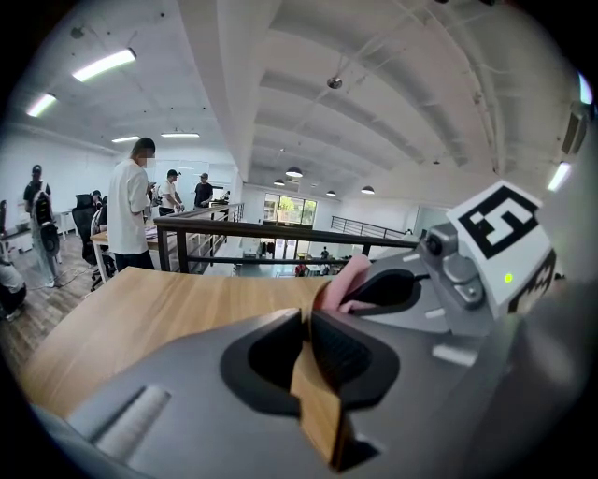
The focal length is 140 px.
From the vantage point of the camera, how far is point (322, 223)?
25.178ft

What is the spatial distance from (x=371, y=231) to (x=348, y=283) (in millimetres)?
7195

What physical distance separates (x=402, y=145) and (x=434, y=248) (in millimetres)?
5693

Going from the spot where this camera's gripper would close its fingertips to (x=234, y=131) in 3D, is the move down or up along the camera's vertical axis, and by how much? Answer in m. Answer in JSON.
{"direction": "up", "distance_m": 1.758}

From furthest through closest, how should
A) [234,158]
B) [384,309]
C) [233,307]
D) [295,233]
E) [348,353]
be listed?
[234,158]
[295,233]
[233,307]
[384,309]
[348,353]

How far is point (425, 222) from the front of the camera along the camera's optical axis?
5.231m

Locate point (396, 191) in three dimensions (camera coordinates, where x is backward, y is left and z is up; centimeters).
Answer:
(-538.1, -408.5, 209.9)

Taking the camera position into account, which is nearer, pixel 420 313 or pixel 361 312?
pixel 420 313

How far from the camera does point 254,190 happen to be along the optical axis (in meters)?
6.673

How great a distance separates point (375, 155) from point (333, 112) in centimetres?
275.5

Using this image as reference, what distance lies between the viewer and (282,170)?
6659mm

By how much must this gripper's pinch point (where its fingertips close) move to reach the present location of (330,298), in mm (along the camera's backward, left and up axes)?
(-15, -17, -3)

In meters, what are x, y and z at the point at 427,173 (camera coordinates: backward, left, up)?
(-4.195, -4.878, 2.584)

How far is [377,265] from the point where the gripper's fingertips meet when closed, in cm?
8.3

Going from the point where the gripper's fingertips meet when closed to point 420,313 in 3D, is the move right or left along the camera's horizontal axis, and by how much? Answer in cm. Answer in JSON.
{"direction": "right", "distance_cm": 7.7}

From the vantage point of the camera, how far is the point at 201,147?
12.730 feet

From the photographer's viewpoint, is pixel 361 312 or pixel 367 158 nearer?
pixel 361 312

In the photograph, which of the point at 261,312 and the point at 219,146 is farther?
the point at 219,146

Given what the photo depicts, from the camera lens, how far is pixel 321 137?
422.8 centimetres

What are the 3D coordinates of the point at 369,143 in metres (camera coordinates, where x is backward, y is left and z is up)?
(-4.121, -2.302, 3.341)

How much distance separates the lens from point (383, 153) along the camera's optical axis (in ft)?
14.831

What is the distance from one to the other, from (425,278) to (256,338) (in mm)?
136

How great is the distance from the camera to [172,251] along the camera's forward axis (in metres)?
0.800

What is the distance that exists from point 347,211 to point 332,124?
4656 mm

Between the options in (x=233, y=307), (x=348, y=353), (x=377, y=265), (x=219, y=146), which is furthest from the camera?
(x=219, y=146)

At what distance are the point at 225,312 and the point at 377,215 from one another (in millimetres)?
7090

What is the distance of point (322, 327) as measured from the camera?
0.286 ft
